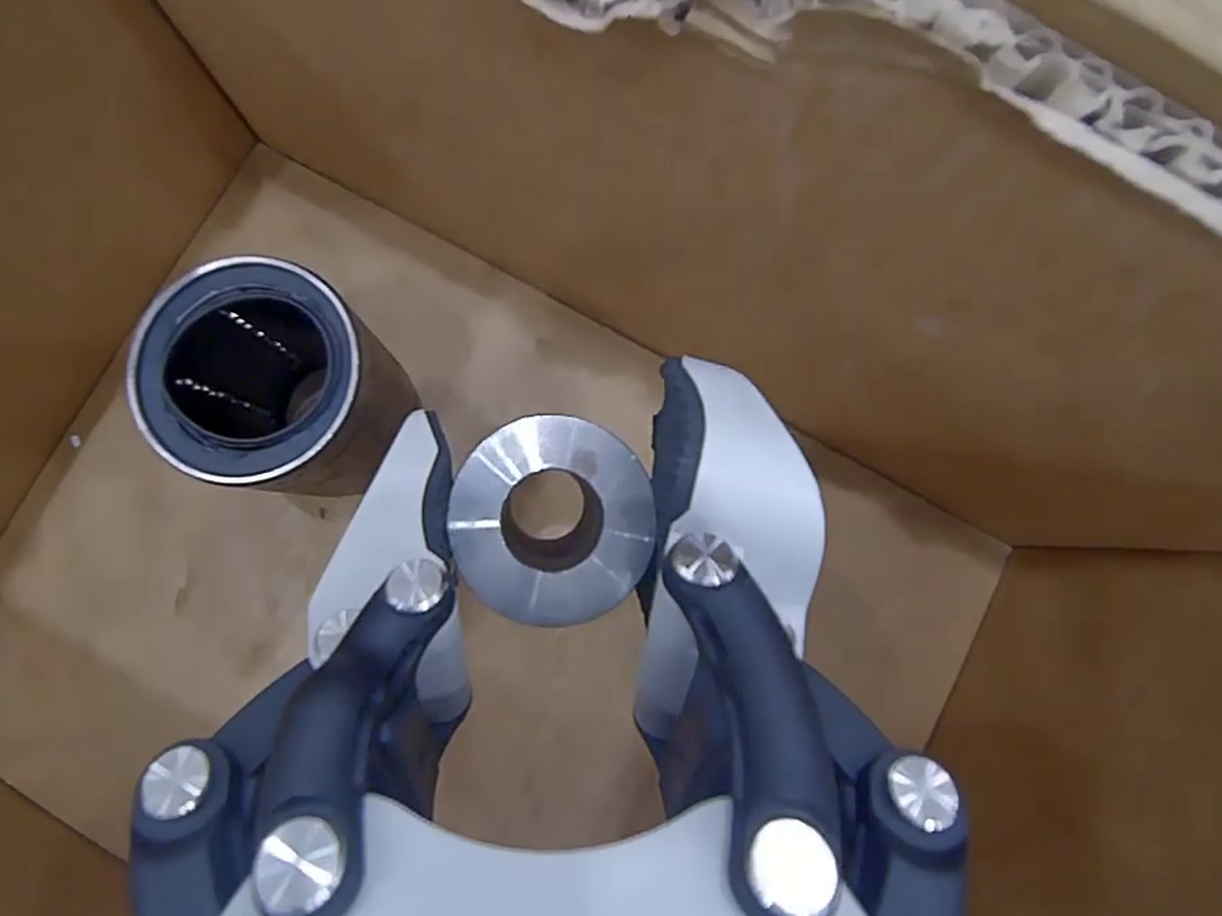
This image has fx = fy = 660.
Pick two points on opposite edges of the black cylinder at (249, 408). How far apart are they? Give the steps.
Real span ≈ 4.8 cm
Endpoints: (204, 479), (328, 287)
Span in the image = √((328 − 204)² + (479 − 287)²) = 229 px
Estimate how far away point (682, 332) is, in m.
0.187
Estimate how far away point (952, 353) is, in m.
0.123
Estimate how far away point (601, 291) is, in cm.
18.9
